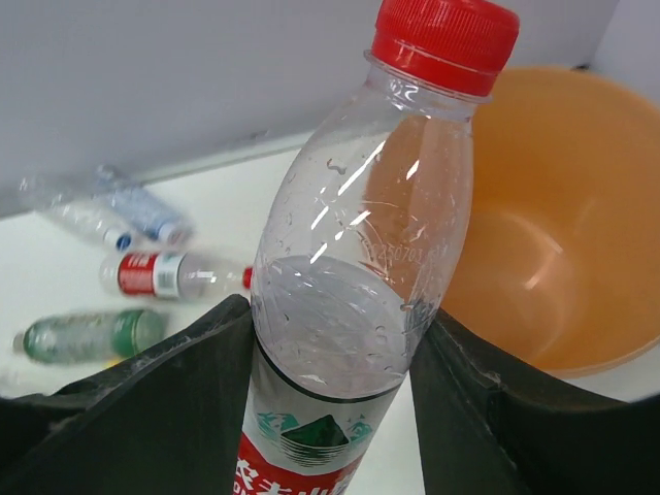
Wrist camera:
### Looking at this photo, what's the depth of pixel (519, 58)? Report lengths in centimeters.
59

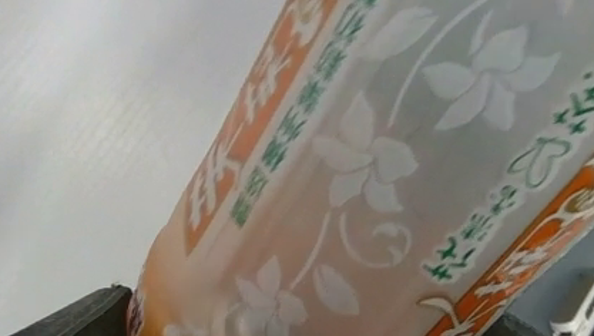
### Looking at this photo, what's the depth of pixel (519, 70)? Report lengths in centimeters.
7

